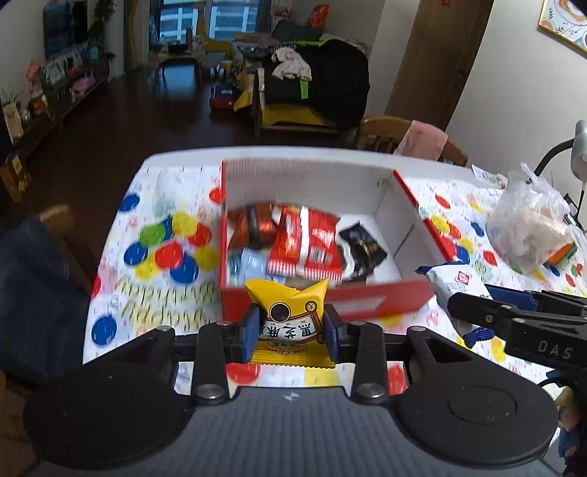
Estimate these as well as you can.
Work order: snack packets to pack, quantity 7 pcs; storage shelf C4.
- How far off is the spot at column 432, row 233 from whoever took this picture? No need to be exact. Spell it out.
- thirty-four centimetres
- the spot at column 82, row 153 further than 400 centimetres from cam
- no
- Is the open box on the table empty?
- No, there are several packets inside it.
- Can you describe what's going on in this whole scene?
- A black gripper holds a yellow packet above a table whose white cover is printed with colourful balloons and candles. Behind the packet is an open box, white inside with a red rim, holding several packets, and another black arm reaches in from the right. Further back are chairs, a dark floor and some windows.
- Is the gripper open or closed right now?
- The gripper is closed around a shiny yellow packet.
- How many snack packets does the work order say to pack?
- The work order says to pack 7 pcs.
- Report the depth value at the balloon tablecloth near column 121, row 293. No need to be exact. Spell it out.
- thirty-two centimetres
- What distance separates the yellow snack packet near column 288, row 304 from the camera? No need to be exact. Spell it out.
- fourteen centimetres
